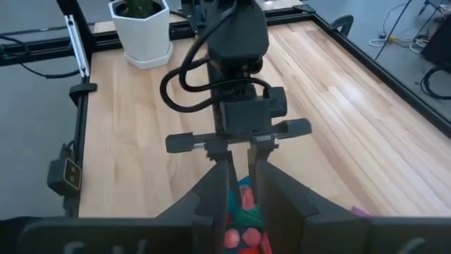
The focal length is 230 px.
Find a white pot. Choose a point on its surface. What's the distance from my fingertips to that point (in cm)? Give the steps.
Where the fingertips would meet: at (245, 167), depth ≈ 10.9 cm
White pot: at (143, 32), depth ≈ 52.7 cm
Ahead = object depth − fingertip depth = 52.7 − 10.9 = 41.8 cm
Right of the fingertips ≈ -19.6 cm
Down from the fingertips ≈ -23.9 cm
Total distance = √(ahead² + right² + down²) = √(41.8² + (-19.6)² + (-23.9)²) = 52.0 cm
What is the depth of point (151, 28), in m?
0.528
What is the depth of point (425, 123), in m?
0.500
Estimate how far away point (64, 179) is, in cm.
35.1
